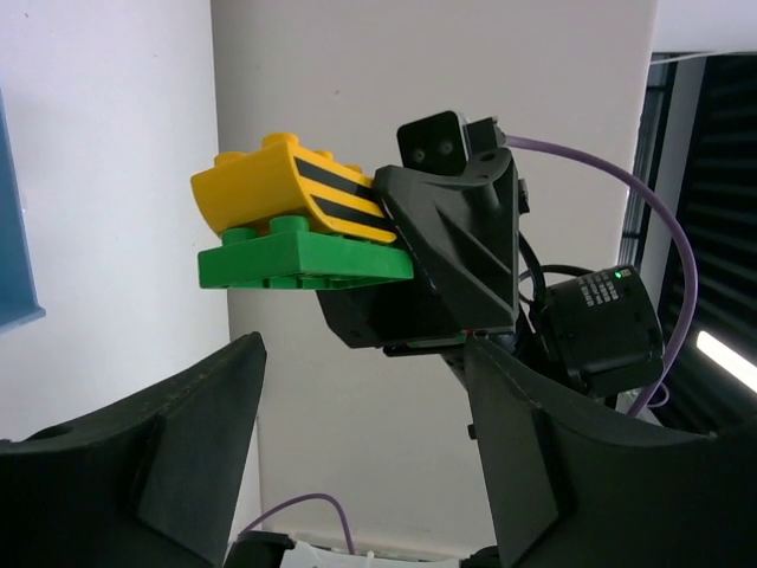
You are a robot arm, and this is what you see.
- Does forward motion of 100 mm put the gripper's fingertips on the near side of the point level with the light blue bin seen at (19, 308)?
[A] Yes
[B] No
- [B]
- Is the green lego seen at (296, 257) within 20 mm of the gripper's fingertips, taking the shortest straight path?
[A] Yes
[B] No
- [B]
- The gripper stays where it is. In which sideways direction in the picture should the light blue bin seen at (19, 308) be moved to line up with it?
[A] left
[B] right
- [B]
